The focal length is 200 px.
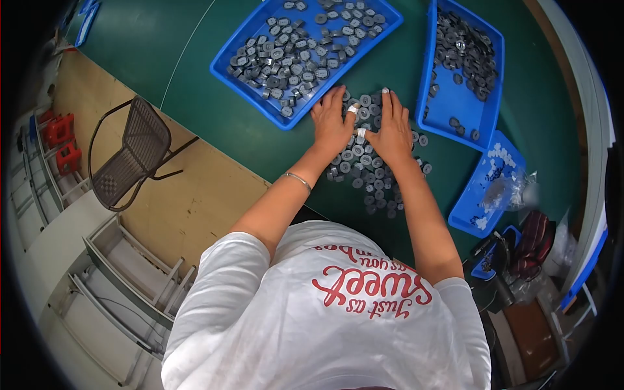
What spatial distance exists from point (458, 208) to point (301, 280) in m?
0.549

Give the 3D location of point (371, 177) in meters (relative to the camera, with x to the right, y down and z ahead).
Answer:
(0.139, -0.039, 0.484)

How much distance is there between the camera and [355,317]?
7.88 inches

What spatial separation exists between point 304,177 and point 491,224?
2.311ft

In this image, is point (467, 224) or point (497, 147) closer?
point (497, 147)

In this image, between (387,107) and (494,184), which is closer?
(387,107)

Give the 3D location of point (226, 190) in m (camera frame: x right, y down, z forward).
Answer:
(-0.658, -0.018, 1.383)

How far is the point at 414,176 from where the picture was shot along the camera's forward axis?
1.124ft

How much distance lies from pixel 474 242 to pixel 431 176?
41.7 centimetres

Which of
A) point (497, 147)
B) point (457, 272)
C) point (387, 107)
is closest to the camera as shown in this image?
point (457, 272)

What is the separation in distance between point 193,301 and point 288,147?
38.7 centimetres

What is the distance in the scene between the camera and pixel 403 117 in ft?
1.202

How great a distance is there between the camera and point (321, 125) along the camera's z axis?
1.276 feet

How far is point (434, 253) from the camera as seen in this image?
29.0cm

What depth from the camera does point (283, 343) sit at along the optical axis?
15.2 centimetres

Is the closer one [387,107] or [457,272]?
[457,272]

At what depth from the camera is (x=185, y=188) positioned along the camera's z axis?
1453 mm

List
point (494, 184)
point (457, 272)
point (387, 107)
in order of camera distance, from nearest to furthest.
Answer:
point (457, 272) < point (387, 107) < point (494, 184)

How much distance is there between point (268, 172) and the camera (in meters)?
0.511

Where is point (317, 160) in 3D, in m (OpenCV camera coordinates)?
(0.004, -0.061, 0.374)

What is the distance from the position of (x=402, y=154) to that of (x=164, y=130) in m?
1.090

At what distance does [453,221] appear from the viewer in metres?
0.515

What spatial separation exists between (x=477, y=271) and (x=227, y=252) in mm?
1001
